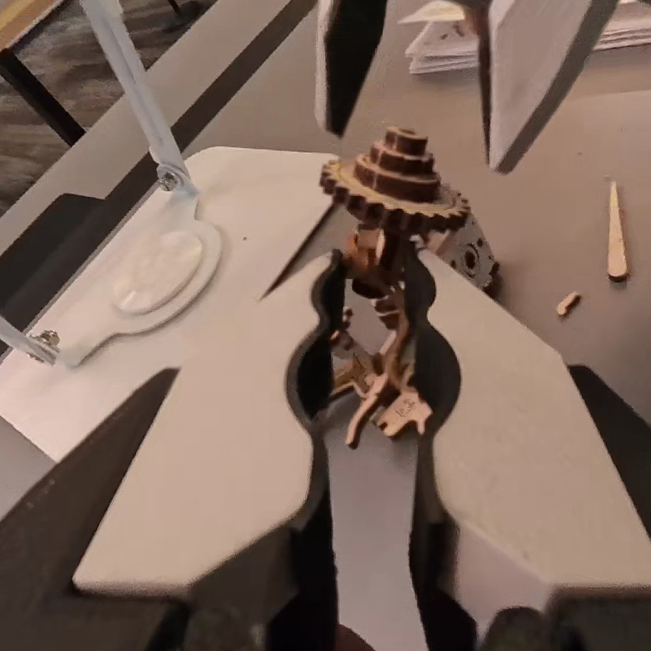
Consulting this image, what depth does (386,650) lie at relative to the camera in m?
0.181

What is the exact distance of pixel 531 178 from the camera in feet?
0.881

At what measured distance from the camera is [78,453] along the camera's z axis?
0.083 metres

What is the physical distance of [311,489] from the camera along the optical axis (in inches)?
2.94

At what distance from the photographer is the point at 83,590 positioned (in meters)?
0.066

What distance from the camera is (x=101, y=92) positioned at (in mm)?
2920

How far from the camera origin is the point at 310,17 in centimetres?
50.6

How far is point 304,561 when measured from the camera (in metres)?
0.074

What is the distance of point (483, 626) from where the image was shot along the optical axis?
73 millimetres
